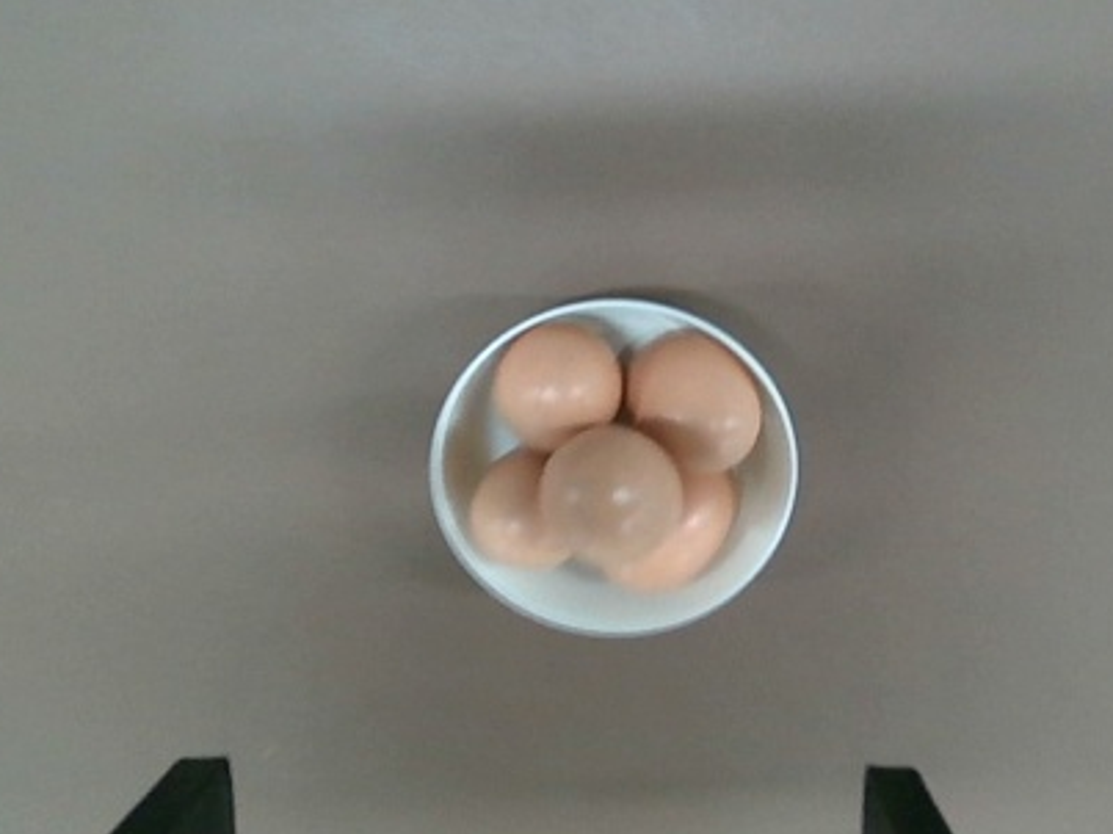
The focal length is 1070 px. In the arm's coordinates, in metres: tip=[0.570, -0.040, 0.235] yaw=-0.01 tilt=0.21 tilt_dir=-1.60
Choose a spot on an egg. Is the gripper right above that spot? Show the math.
Egg: pixel (691, 393)
Where the gripper would land: (588, 401)
Gap right in the picture ~ 0.033 m
Gap up in the picture ~ 0.001 m
Picture right, in the arm's axes = (cos(yaw), sin(yaw)) = (cos(-0.01), sin(-0.01)) = (1.000, -0.010)
Picture up, in the arm's axes = (-sin(yaw), cos(yaw)) = (0.010, 1.000)
Move = gap right * picture right + gap up * picture up = 0.033 * (1.000, -0.010) + 0.001 * (0.010, 1.000) = (0.033, 0.001) m
New position = tip + move = (0.570, -0.040) + (0.033, 0.001) = (0.603, -0.039) m
Length of the move = sqrt(0.033**2 + 0.001**2) = 0.033 m
Lined up (within 0.02 m)? 0.033 >= 0.02, so no
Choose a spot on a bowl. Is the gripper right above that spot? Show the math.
Bowl: pixel (570, 600)
Where the gripper would land: (588, 401)
Gap right in the picture ~ -0.008 m
Gap up in the picture ~ -0.078 m
Picture right, in the arm's axes = (cos(yaw), sin(yaw)) = (cos(-0.01), sin(-0.01)) = (1.000, -0.010)
Picture up, in the arm's axes = (-sin(yaw), cos(yaw)) = (0.010, 1.000)
Move = gap right * picture right + gap up * picture up = -0.008 * (1.000, -0.010) + (-0.078) * (0.010, 1.000) = (-0.009, -0.078) m
New position = tip + move = (0.570, -0.040) + (-0.009, -0.078) = (0.561, -0.118) m
Length of the move = sqrt((-0.009)**2 + (-0.078)**2) = 0.079 m
Lined up (within 0.02 m)? 0.079 >= 0.02, so no
